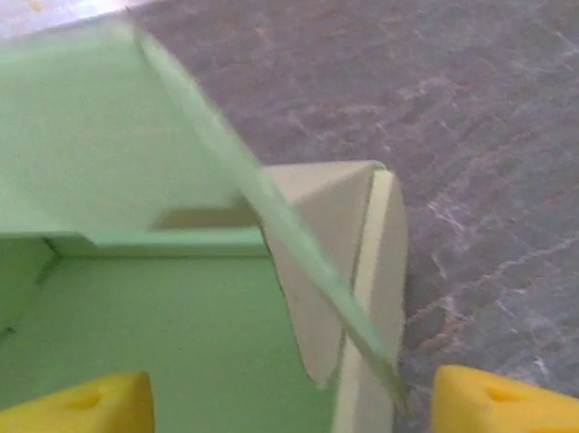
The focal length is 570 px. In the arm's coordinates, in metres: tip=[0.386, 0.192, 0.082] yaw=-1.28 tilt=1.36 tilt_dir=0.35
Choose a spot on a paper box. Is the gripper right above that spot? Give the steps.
Paper box: pixel (169, 257)
Spot straight below the gripper: (291, 393)
Offset right in the picture ≈ -0.066 m
Offset up in the picture ≈ 0.105 m
Picture right, in the arm's axes = (cos(yaw), sin(yaw)) = (cos(-1.28), sin(-1.28)) = (0.287, -0.958)
Picture up, in the arm's axes = (-sin(yaw), cos(yaw)) = (0.958, 0.287)
Move = offset right × picture right + offset up × picture up = -0.066 × (0.287, -0.958) + 0.105 × (0.958, 0.287) = (0.082, 0.093) m
Target = tip + move = (0.386, 0.192) + (0.082, 0.093) = (0.468, 0.285) m
Length of the move = √(0.082² + 0.093²) = 0.124 m
Lined up (within 0.02 m)? 0.124 ≥ 0.02, so no
